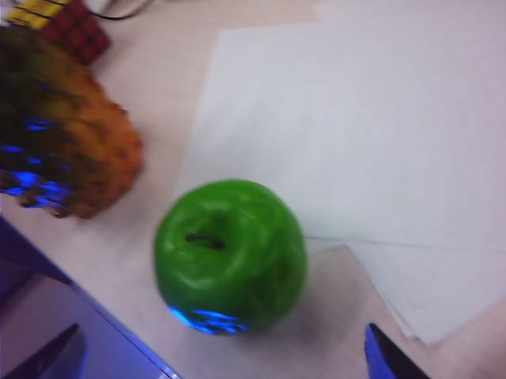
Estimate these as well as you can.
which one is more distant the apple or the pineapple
The pineapple.
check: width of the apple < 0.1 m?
Yes.
